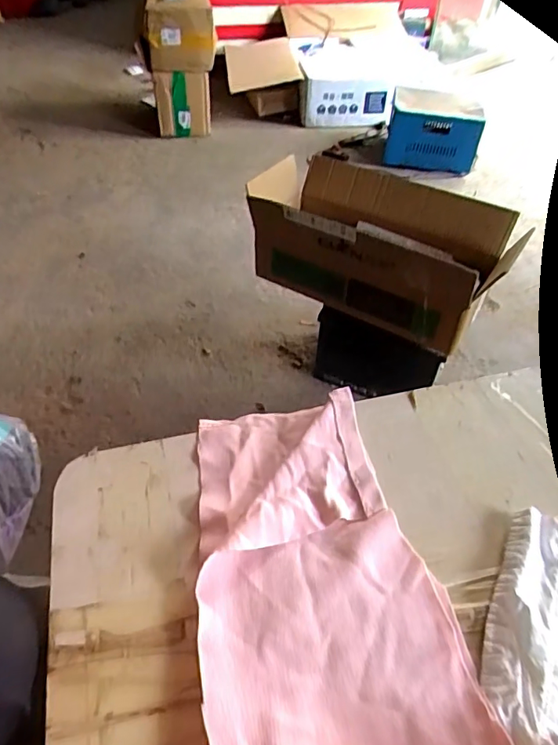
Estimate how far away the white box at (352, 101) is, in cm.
164.7
